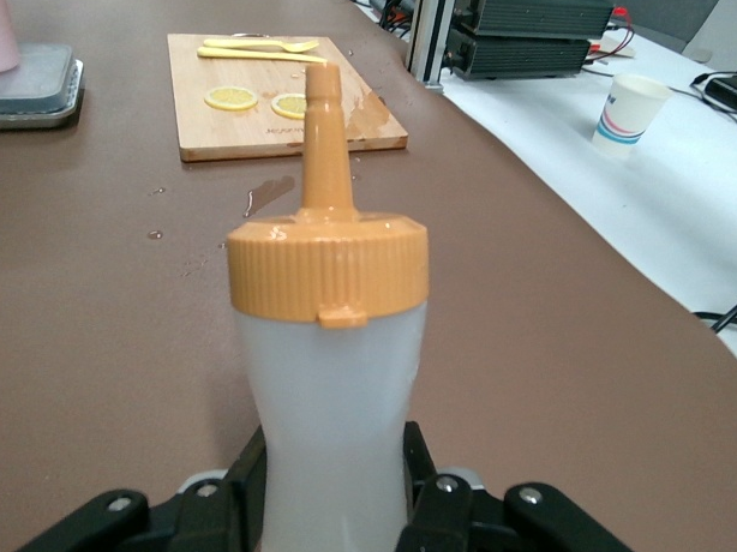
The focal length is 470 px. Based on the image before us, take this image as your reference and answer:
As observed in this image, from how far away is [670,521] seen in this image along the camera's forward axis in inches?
9.90

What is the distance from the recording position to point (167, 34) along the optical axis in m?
0.699

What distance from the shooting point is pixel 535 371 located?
12.47 inches

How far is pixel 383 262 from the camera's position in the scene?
112mm

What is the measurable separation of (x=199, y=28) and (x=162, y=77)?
0.209 metres

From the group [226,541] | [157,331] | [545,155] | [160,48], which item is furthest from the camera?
[160,48]

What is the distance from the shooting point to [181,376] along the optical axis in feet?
0.922

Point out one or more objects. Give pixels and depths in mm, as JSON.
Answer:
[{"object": "paper cup", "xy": [631, 112], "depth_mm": 569}, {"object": "sauce bottle", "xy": [329, 382], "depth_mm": 119}]

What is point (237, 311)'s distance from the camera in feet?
0.400

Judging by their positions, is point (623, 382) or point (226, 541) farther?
point (623, 382)

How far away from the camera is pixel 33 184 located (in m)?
0.398

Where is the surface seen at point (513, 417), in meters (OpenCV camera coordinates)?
(0.090, 0.088, 0.288)

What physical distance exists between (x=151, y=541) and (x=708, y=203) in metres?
0.646

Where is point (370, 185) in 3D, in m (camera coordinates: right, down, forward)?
(0.002, -0.090, 0.460)

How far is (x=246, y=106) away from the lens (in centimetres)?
51.5

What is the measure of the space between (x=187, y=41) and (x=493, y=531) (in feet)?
2.360

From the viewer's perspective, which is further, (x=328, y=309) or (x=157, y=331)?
(x=157, y=331)

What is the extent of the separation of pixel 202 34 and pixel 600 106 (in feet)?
2.082
